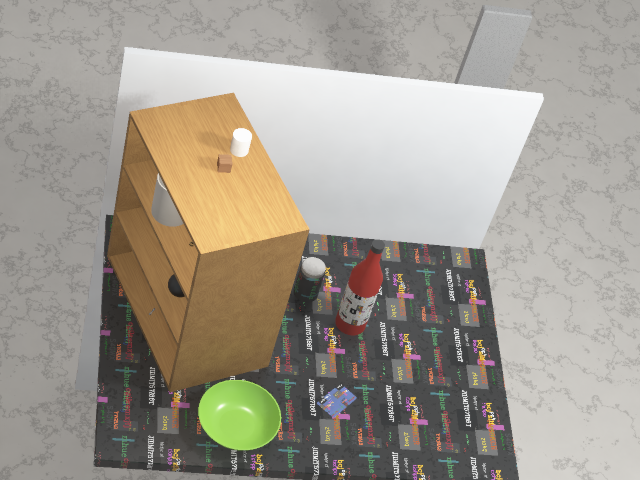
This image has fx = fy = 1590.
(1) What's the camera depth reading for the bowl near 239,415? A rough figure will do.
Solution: 12 feet
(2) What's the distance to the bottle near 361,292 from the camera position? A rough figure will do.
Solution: 12 feet
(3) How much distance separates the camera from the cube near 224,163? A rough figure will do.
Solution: 11 feet
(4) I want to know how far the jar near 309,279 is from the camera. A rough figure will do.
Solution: 12 feet
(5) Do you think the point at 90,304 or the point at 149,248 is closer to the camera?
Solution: The point at 149,248
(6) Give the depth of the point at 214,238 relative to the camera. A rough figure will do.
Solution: 11 feet
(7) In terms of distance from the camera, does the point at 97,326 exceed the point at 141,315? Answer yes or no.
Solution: Yes
